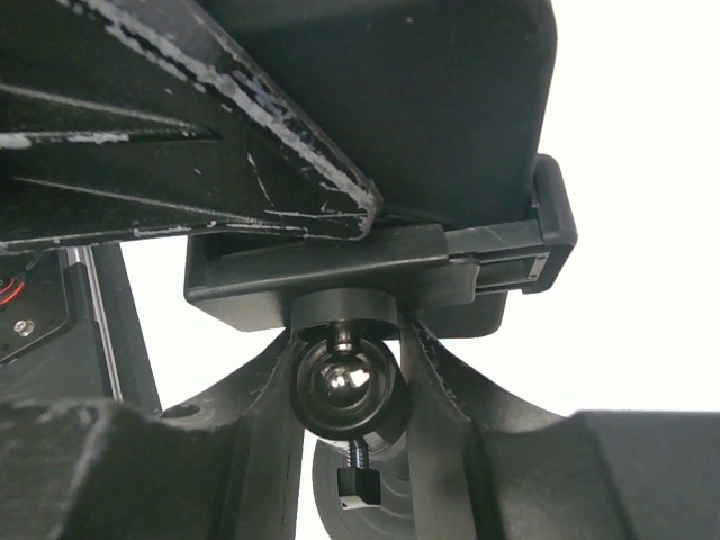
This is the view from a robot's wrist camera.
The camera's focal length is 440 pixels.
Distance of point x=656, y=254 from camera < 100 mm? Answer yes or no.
no

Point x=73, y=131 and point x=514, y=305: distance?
around 265 mm

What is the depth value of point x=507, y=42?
around 63 mm

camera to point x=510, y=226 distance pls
around 97 mm

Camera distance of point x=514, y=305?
around 284 mm

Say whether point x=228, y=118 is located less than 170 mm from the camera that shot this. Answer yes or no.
yes

